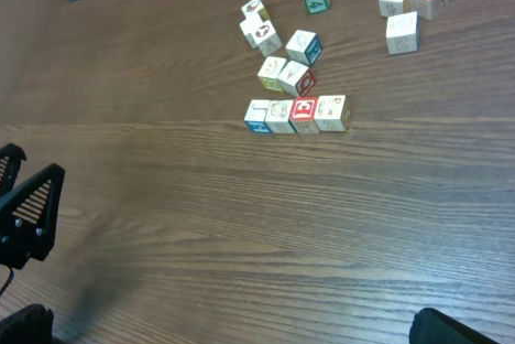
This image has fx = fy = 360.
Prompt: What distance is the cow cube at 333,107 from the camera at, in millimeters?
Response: 391 mm

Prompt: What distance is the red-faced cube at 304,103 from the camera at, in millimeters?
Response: 412 mm

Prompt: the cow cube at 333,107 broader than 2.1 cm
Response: Yes

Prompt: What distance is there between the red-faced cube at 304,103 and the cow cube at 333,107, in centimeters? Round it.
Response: 4 cm

